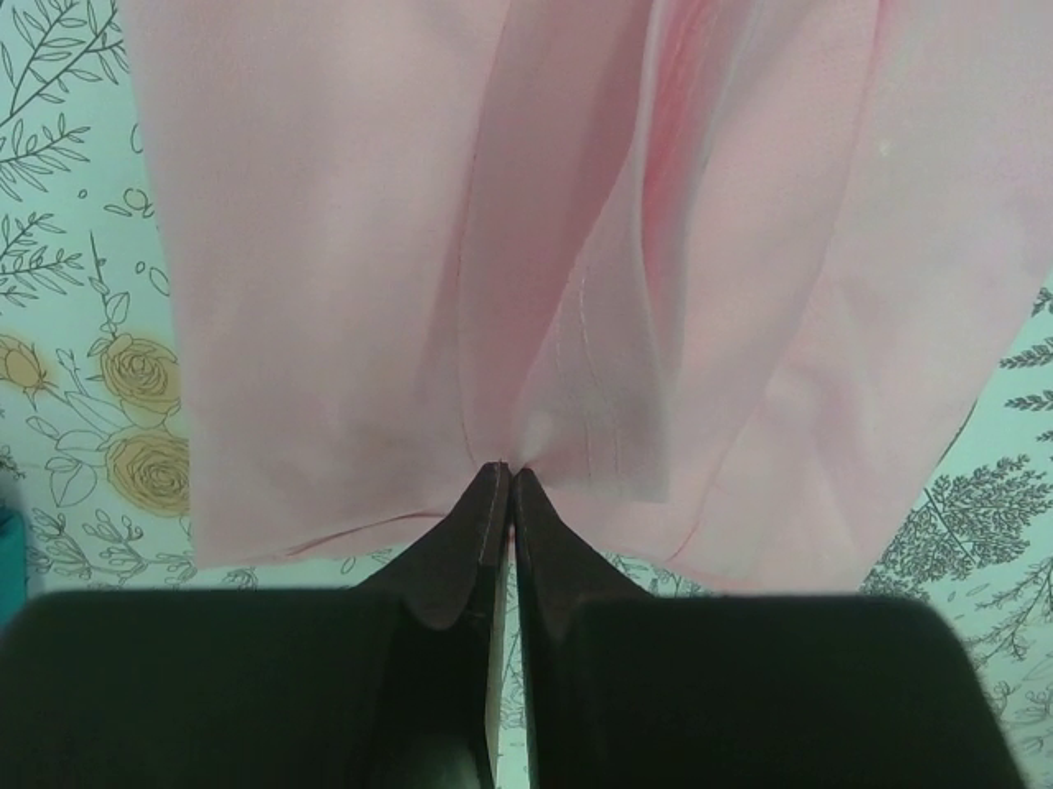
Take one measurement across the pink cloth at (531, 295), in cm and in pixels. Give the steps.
Real span ≈ 24.7 cm
Edge pixels: (175, 295), (1032, 295)
Span in pixels = 1032 − 175 = 857 px
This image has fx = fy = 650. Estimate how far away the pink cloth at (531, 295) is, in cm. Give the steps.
Distance from the camera = focal length × real span ÷ span in pixels = 650 × 24.7 ÷ 857 = 18.7 cm
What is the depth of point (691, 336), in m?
0.180
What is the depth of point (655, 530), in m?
0.217
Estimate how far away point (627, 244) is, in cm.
16.8
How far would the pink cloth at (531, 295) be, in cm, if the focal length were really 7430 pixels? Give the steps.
Distance from the camera = focal length × real span ÷ span in pixels = 7430 × 24.7 ÷ 857 = 214.1 cm
